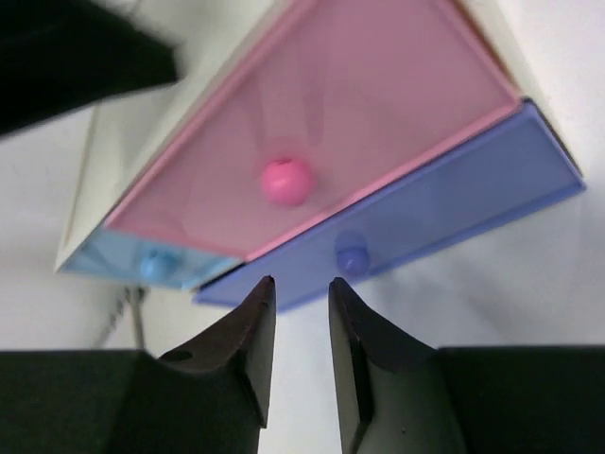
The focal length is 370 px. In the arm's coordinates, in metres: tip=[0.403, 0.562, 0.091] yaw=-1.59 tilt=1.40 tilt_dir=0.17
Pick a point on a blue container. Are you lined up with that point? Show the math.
Blue container: at (513, 170)
Going straight down, the gripper lands at: (430, 321)
Error right in the image ≈ 0.073 m
Error up in the image ≈ 0.042 m
Image right, in the arm's axes = (cos(yaw), sin(yaw)) = (cos(-1.59), sin(-1.59)) = (-0.019, -1.000)
Image up, in the arm's axes = (-sin(yaw), cos(yaw)) = (1.000, -0.019)
Move = error right × image right + error up × image up = 0.073 × (-0.019, -1.000) + 0.042 × (1.000, -0.019) = (0.041, -0.074) m
Goal = tip + move = (0.403, 0.562) + (0.041, -0.074) = (0.444, 0.488) m
Distance to move = √(0.041² + (-0.074)²) = 0.085 m
Lined up (within 0.02 m)? 0.085 ≥ 0.02, so no
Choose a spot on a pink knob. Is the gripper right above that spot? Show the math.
Pink knob: at (286, 180)
Going straight down, the gripper lands at: (430, 321)
Error right in the image ≈ 0.023 m (as if seen from straight overhead; perspective puts the point's pixel left of the landing spot)
Error up in the image ≈ 0.026 m
Image right, in the arm's axes = (cos(yaw), sin(yaw)) = (cos(-1.59), sin(-1.59)) = (-0.019, -1.000)
Image up, in the arm's axes = (-sin(yaw), cos(yaw)) = (1.000, -0.019)
Move = error right × image right + error up × image up = 0.023 × (-0.019, -1.000) + 0.026 × (1.000, -0.019) = (0.026, -0.023) m
Goal = tip + move = (0.403, 0.562) + (0.026, -0.023) = (0.429, 0.539) m
Distance to move = √(0.026² + (-0.023)²) = 0.035 m
Lined up (within 0.02 m)? 0.035 ≥ 0.02, so no
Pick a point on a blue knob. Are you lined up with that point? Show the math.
Blue knob: at (354, 260)
Going straight down, the gripper lands at: (430, 321)
Error right in the image ≈ -0.014 m
Error up in the image ≈ 0.029 m
Image right, in the arm's axes = (cos(yaw), sin(yaw)) = (cos(-1.59), sin(-1.59)) = (-0.019, -1.000)
Image up, in the arm's axes = (-sin(yaw), cos(yaw)) = (1.000, -0.019)
Move = error right × image right + error up × image up = -0.014 × (-0.019, -1.000) + 0.029 × (1.000, -0.019) = (0.029, 0.013) m
Goal = tip + move = (0.403, 0.562) + (0.029, 0.013) = (0.432, 0.575) m
Distance to move = √(0.029² + 0.013²) = 0.032 m
Lined up (within 0.02 m)? 0.032 ≥ 0.02, so no
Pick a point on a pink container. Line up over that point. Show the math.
Pink container: at (352, 98)
Going straight down, the gripper lands at: (430, 321)
Error right in the image ≈ 0.054 m (as if seen from straight overhead; perspective puts the point's pixel left of the landing spot)
Error up in the image ≈ 0.039 m
Image right, in the arm's axes = (cos(yaw), sin(yaw)) = (cos(-1.59), sin(-1.59)) = (-0.019, -1.000)
Image up, in the arm's axes = (-sin(yaw), cos(yaw)) = (1.000, -0.019)
Move = error right × image right + error up × image up = 0.054 × (-0.019, -1.000) + 0.039 × (1.000, -0.019) = (0.038, -0.055) m
Goal = tip + move = (0.403, 0.562) + (0.038, -0.055) = (0.441, 0.507) m
Distance to move = √(0.038² + (-0.055)²) = 0.067 m
Lined up before the move (within 0.02 m)? 0.067 ≥ 0.02, so no
